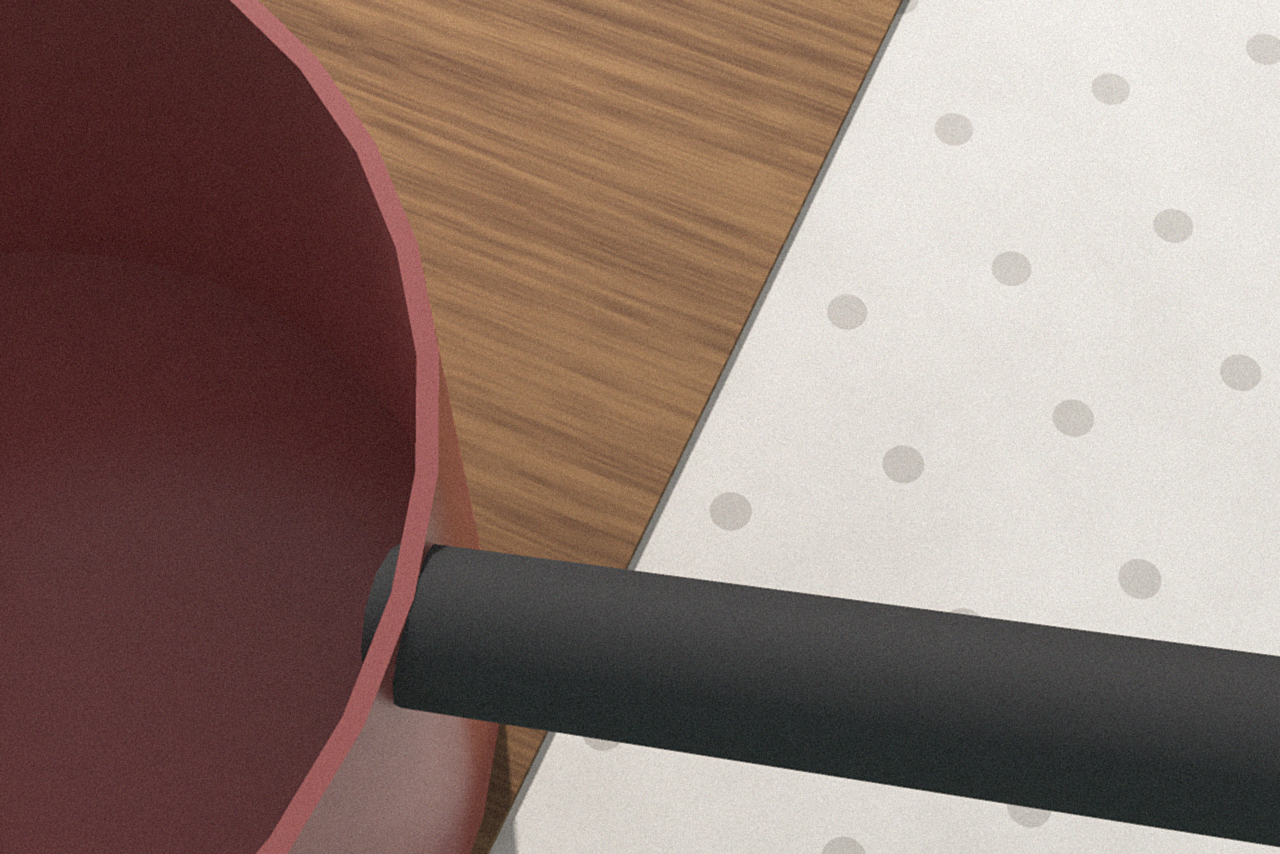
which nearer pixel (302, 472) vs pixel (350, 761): pixel (350, 761)
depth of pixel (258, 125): 0.326 m
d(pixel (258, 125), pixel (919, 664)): 0.151 m
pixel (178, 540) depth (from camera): 0.379 m
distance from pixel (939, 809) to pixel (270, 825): 0.119 m
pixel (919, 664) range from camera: 0.236 m
